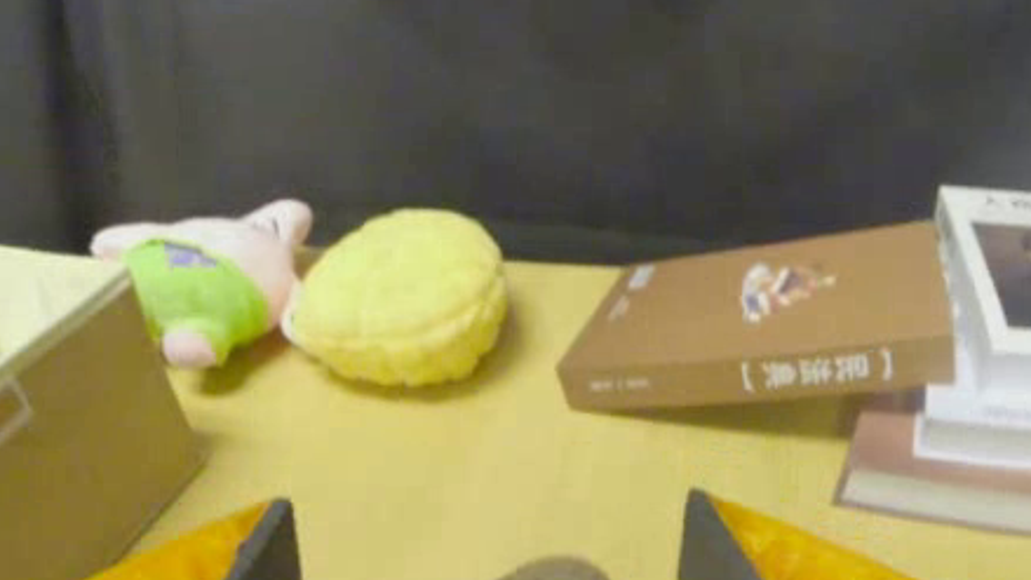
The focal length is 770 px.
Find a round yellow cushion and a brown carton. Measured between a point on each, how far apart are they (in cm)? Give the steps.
Round yellow cushion: at (400, 304), depth ≈ 51.9 cm
Brown carton: at (787, 320), depth ≈ 46.4 cm
Difference in the image plane ≈ 25.2 cm
Depth difference = 51.9 - 46.4 = 5.5 cm
Total distance = sqrt(difference in the image plane^2 + depth difference^2) = sqrt(25.2^2 + 5.5^2) = 25.8 cm
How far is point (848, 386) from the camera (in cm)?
41.8
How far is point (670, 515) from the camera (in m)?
0.414
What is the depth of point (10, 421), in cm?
32.7
